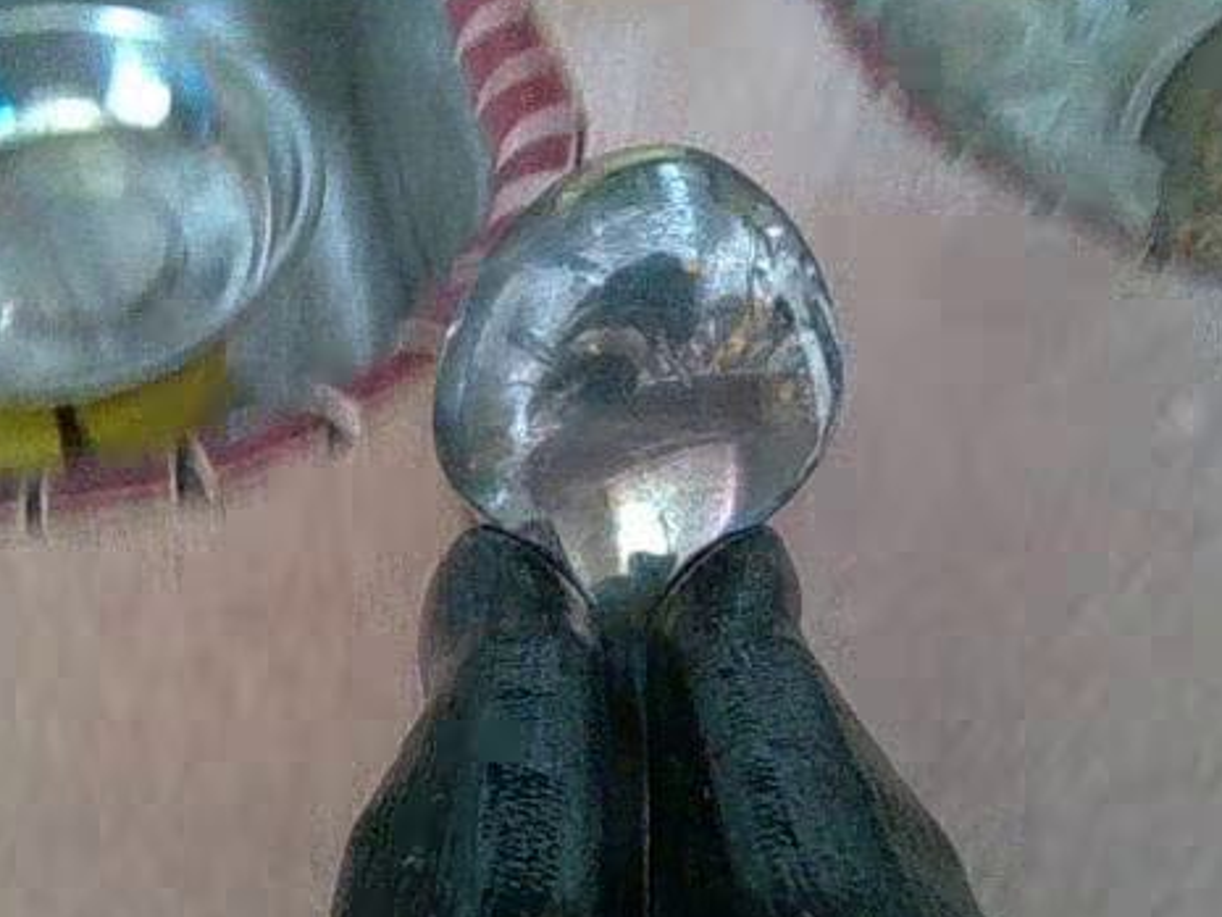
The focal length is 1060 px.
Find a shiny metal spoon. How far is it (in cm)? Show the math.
Pixel: (642, 369)
Endpoints: (523, 533), (772, 201)
Apparent span = sqrt((772 - 523)**2 + (533 - 201)**2) = 415 px
Physical span ~ 4.2 cm
Depth = focal length * physical span / apparent span = 1060 * 4.2 / 415 = 10.7 cm
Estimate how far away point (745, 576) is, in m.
0.09
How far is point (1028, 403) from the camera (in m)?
0.17
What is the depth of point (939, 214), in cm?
19.2
